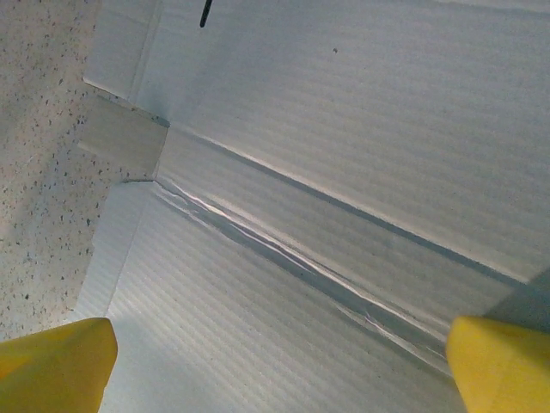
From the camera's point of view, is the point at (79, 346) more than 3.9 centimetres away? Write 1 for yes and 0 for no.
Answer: 1
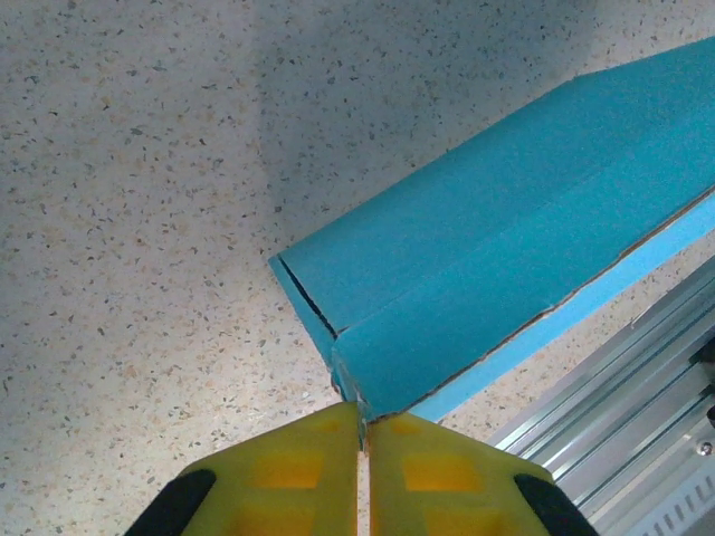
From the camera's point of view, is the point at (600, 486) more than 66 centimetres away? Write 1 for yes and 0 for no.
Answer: 0
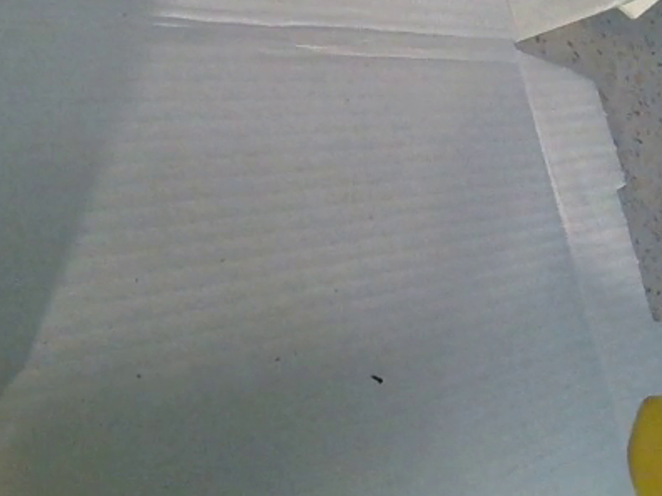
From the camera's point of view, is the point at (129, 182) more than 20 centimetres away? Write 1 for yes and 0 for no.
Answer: 0
